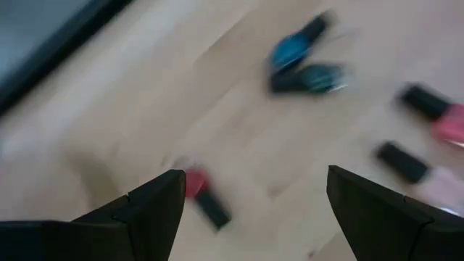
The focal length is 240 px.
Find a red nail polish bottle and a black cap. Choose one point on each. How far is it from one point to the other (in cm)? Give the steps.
Red nail polish bottle: at (444, 112), depth ≈ 16.2 cm
Black cap: at (411, 169), depth ≈ 15.7 cm
Gap across the image ≈ 4.7 cm
Depth gap = 16.2 - 15.7 = 0.5 cm
Distance = √(gap across the image² + depth gap²) = √(4.7² + 0.5²) = 4.7 cm
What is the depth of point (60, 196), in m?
0.18
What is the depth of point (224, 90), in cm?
21.2
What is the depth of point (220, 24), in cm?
22.9
